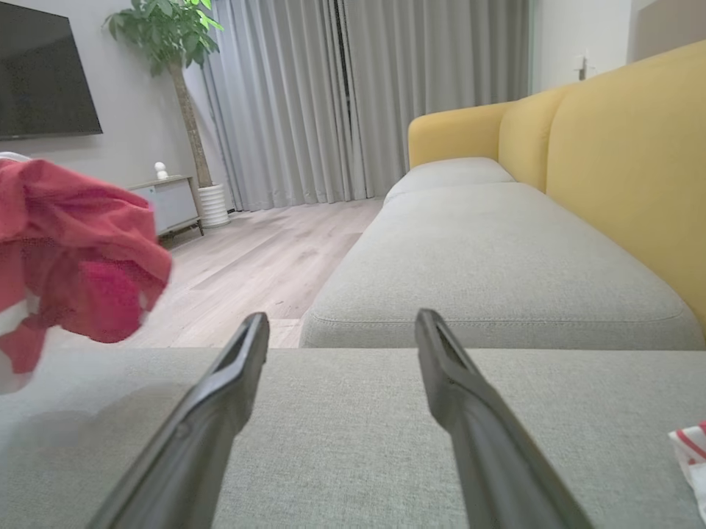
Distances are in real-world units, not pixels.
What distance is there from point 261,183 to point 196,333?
9.315 feet

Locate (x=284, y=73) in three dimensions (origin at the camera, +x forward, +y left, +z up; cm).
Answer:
(349.4, 64.1, 178.7)

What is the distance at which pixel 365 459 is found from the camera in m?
0.231

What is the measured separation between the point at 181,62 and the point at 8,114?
1506 millimetres

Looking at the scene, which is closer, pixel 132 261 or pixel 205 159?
pixel 132 261

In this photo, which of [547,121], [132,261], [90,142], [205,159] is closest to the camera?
[132,261]

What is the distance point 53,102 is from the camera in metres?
2.105

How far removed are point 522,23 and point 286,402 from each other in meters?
3.642

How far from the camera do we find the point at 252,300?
1541mm

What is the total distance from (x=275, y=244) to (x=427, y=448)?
225.6cm

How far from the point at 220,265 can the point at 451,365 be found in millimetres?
2161

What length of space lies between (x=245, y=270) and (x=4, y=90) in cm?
159.3

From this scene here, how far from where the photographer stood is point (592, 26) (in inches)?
67.85

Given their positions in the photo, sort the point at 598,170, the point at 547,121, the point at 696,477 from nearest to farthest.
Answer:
1. the point at 696,477
2. the point at 598,170
3. the point at 547,121

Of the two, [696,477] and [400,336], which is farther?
[400,336]

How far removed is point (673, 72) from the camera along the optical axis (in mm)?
632

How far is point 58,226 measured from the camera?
0.847ft

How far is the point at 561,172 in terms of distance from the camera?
119.0 cm

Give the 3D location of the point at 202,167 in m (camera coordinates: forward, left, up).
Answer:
(3.256, 1.349, 0.863)

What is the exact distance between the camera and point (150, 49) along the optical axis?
2.855 meters

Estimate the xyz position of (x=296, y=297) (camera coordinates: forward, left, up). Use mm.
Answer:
(1513, 239, -140)

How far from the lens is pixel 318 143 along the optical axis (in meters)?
3.628
